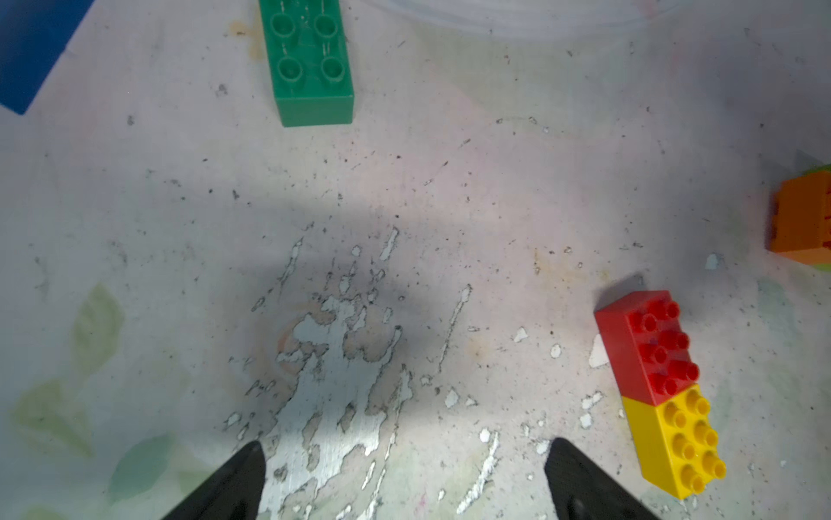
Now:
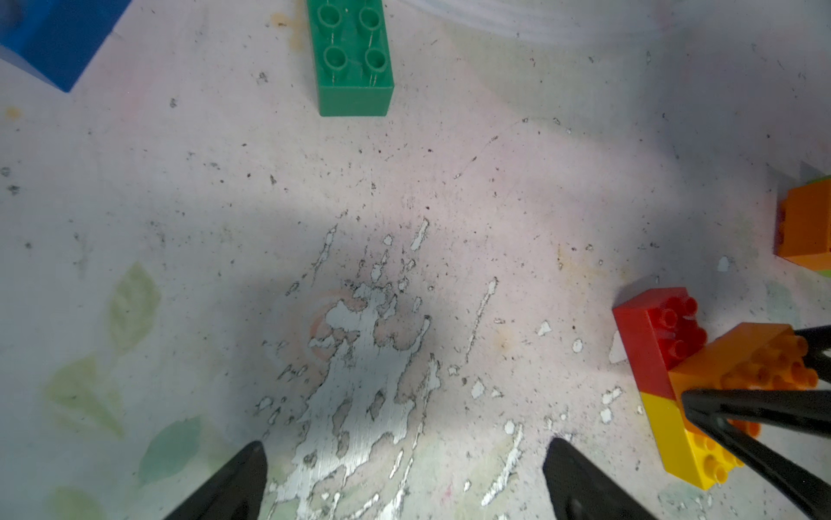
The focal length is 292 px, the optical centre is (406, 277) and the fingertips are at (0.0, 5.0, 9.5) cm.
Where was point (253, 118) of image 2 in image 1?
[213, 132]
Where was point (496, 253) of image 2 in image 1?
[469, 259]
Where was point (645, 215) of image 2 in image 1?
[627, 214]
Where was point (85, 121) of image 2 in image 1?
[42, 143]
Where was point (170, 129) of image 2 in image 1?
[128, 147]
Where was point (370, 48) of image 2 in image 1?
[326, 57]
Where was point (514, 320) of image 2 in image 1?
[489, 327]
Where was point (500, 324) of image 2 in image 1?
[475, 332]
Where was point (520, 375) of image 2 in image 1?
[495, 383]
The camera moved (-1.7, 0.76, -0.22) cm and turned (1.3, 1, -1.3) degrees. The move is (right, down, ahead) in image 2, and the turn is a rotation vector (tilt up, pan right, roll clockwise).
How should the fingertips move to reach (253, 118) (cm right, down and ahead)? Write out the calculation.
Same point in image 1: (213, 132)
Lens distortion: small
Without the rotation = (213, 132) rotated by (-1.3, -1, 1.3) degrees = (211, 134)
Shift in x = 211 − 253 = -42 px
Pixels from centre = 211 − 406 = -195 px
Depth = (focal length × move right − pixels from centre × move ahead) ÷ shift = (292 × (-1.7) − (-195) × (-0.22)) ÷ (-42) = (-496.4 − 42.9) ÷ (-42) = -539.3 ÷ (-42) = 12.8 cm
Right of the camera ≈ -6.7 cm
Down from the camera ≈ -6.5 cm
Offset = (right, down, depth) − fingertips = (-6.7, -6.5, 12.8) − (0.0, 5.0, 9.5) = (-6.7, -11.5, 3.3) cm
Between the fingers? no
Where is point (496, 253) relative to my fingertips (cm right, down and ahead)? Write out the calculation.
Same point in image 1: (469, 259)
Lens distortion: small
Without the rotation = (469, 259) rotated by (-1.3, -1, 1.3) degrees = (464, 267)
Shift in x = 464 − 496 = -32 px
Pixels from centre = 464 − 406 = 58 px
Depth = (focal length × move right − pixels from centre × move ahead) ÷ shift = (292 × (-1.7) − 58 × (-0.22)) ÷ (-32) = (-496.4 − (-12.76)) ÷ (-32) = -483.64 ÷ (-32) = 15.1 cm
Right of the camera = (x − centre x) × depth ÷ focal length = (496 − 406) × 15.1 ÷ 292 = 4.7 cm
Down from the camera = (y − centre y) × depth ÷ focal length = (253 − 277) × 15.1 ÷ 292 = -1.2 cm
Offset = (right, down, depth) − fingertips = (4.7, -1.2, 15.1) − (0.0, 5.0, 9.5) = (4.7, -6.2, 5.6) cm
Between the fingers? no
